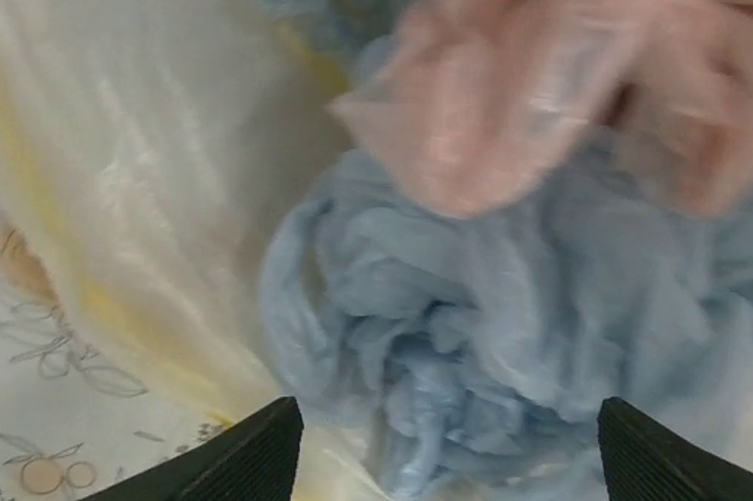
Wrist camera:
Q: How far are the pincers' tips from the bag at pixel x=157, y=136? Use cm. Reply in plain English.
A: The gap is 14.7 centimetres.
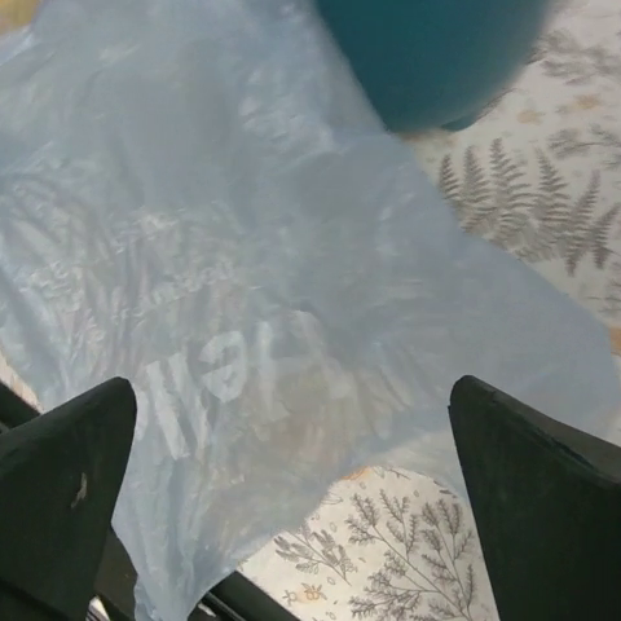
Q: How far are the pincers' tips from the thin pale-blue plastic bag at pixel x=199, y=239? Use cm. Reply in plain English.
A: The gap is 14.5 centimetres.
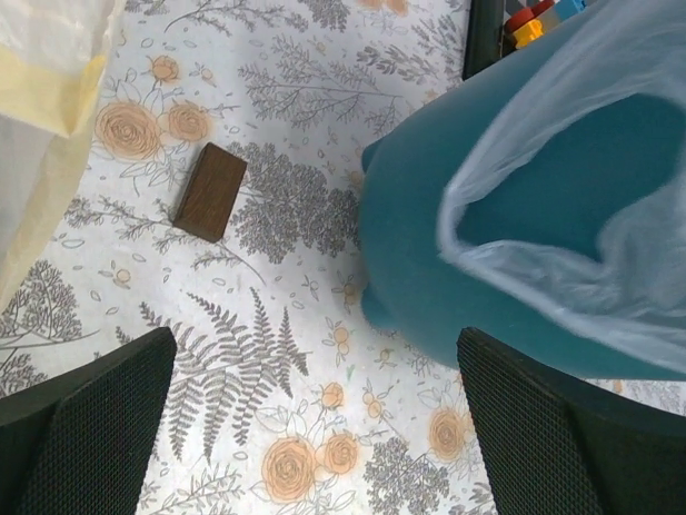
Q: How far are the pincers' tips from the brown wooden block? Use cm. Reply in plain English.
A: The gap is 19.0 centimetres.
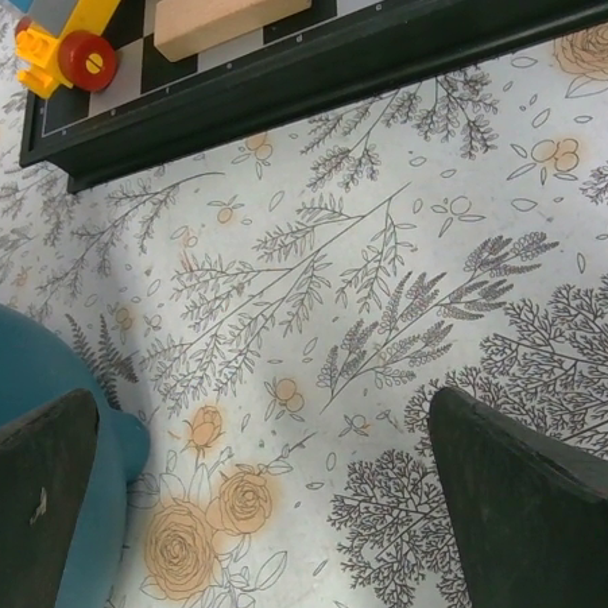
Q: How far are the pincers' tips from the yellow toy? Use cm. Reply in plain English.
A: The gap is 23.0 centimetres.
